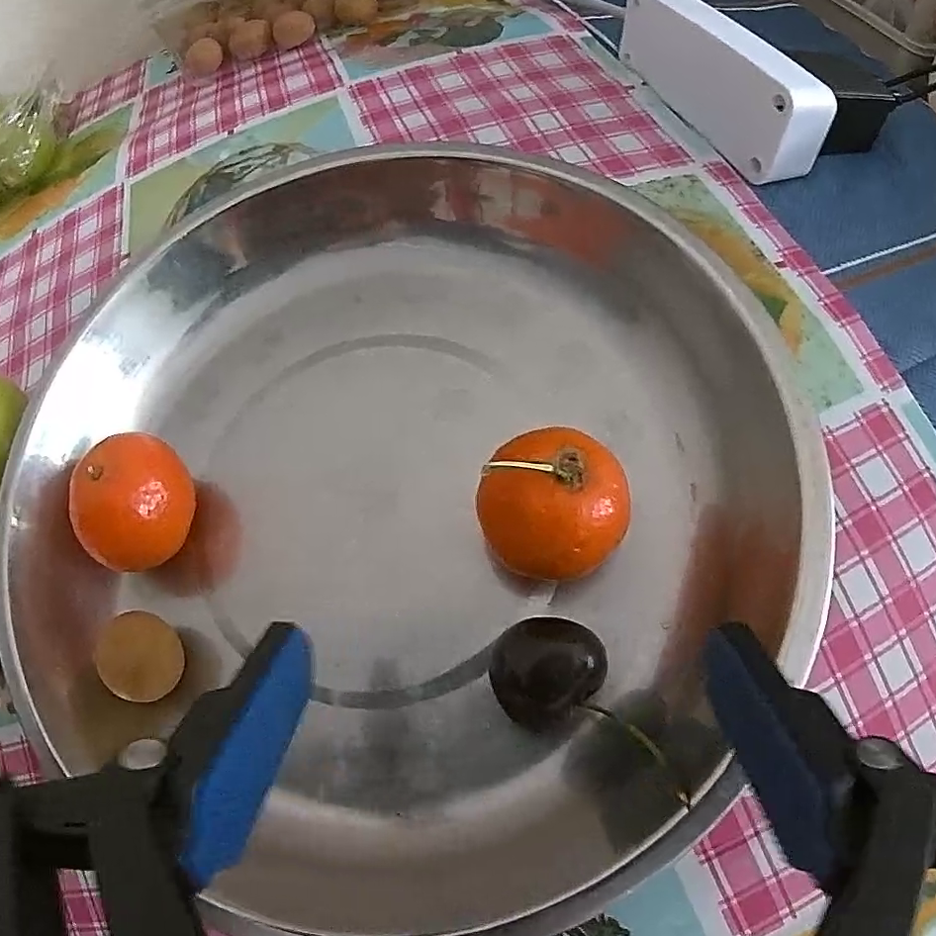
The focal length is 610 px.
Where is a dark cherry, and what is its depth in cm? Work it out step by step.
Position in the image: (548, 663)
Endpoints: (501, 707), (586, 628)
Apparent size = √((586 − 501)² + (707 − 628)²) = 116 px
Actual size ≈ 2.7 cm
Distance = focal length × actual size / apparent size = 610 × 2.7 / 116 = 14.2 cm
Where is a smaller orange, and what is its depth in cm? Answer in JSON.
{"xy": [131, 489], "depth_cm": 14.1}
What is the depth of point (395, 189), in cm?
19.0
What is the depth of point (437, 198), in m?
0.191
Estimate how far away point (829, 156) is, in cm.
22.8
